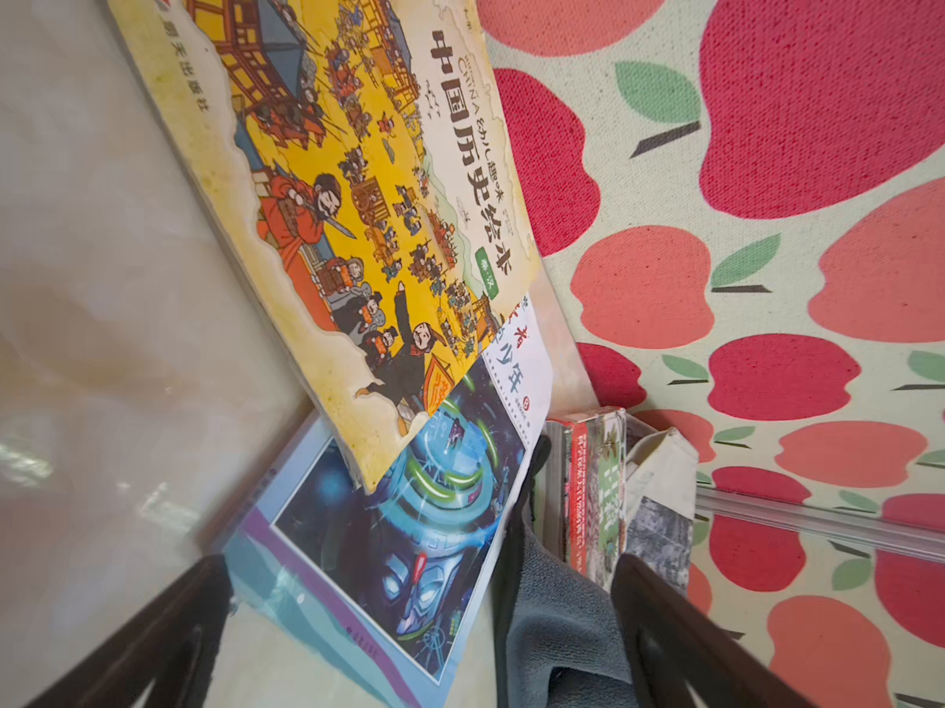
Q1. Up or down, in the image from the gripper's camera, to point the fingers at the yellow illustrated cover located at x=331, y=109?
(A) down
(B) up
A1. B

Q2. gripper cam: up or down to line up with the book located at x=366, y=571?
(A) up
(B) down
A2. B

Q3. Is moving up or moving down in the wrist cam view what aims the gripper at the grey cloth located at x=563, y=647?
(A) up
(B) down
A3. B

Q4. Is the yellow illustrated cover right of the gripper or left of it?
(A) right
(B) left
A4. B

Q5. Relative to my gripper, is the grey cloth located at x=563, y=647 on the left or the right?
(A) left
(B) right
A5. B

Q6. Which way must you shift to be aligned with the book located at x=366, y=571: left or right?
(A) left
(B) right
A6. A

Q7. What's the depth of the grey cloth located at x=563, y=647 in this frame?
(A) 286 mm
(B) 437 mm
A7. A

